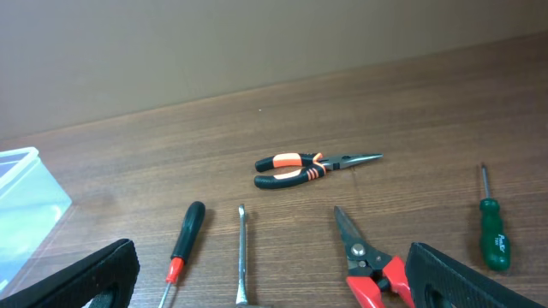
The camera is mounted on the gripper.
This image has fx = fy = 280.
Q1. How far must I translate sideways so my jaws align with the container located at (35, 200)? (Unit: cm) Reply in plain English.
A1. Looks like 30.9 cm left.

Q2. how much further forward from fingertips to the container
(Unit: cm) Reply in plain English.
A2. Roughly 22.6 cm.

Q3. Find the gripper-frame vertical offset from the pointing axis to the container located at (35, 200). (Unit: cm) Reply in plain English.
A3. Go 13.4 cm down.

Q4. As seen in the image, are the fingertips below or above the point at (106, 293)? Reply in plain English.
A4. The fingertips appear above the point at (106, 293) in the image.

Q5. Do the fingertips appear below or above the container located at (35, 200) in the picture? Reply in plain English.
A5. The fingertips appear below the container located at (35, 200) in the picture.

